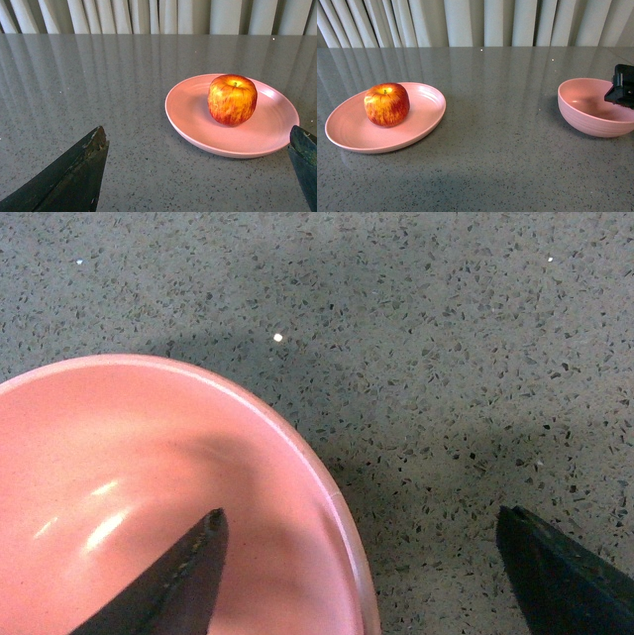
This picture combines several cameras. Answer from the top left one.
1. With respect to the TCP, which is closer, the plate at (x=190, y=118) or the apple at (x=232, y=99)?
the apple
